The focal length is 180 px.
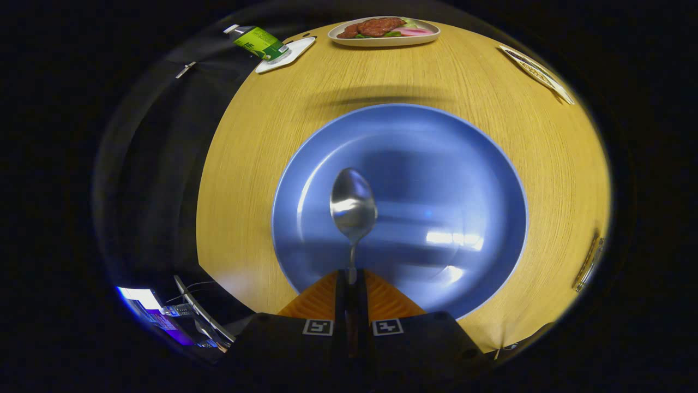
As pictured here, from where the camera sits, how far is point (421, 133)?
132 millimetres

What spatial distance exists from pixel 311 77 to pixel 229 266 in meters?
0.371

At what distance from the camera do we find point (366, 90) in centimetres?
17.0

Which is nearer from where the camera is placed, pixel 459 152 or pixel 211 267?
pixel 459 152

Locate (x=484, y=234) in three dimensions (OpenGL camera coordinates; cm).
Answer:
(10.5, -2.8, -11.4)

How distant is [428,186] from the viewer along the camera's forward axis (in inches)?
5.36

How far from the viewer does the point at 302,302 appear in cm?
8.8

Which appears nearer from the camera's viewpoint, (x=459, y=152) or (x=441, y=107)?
(x=459, y=152)

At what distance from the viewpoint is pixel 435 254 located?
5.12 inches

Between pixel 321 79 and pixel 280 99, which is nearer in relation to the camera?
pixel 321 79

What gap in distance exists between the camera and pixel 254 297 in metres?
0.210

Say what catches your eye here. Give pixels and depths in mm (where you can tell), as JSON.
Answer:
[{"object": "wooden table", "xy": [256, 164], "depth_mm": 216}, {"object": "green tube", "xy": [260, 43]}, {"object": "spoon", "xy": [353, 205]}, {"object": "blue plate", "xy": [435, 164], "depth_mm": 133}]

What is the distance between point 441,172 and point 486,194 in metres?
0.044

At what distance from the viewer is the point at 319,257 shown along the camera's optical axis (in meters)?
0.159

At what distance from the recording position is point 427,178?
0.136 m

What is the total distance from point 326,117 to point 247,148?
139mm

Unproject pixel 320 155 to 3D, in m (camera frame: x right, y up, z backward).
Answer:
(-0.030, 0.050, -0.154)

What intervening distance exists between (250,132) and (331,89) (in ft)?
0.491
